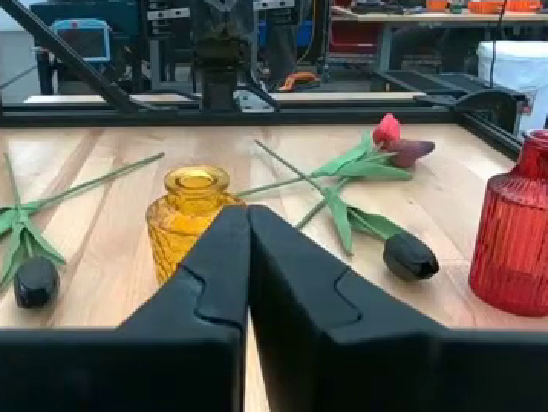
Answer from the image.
Q1. Spin the picture a full turn in its own plane. Which side of the red vase is the green leaf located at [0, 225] on then, left or right?
1: left
2: right
A1. 1

Q2. Suppose a detector swapped the horizontal pixel positions of the green leaf and the red vase, with x growing rightward. Would the x-value it gives the red vase be too small or too large?
1: too small
2: too large
A2. 1

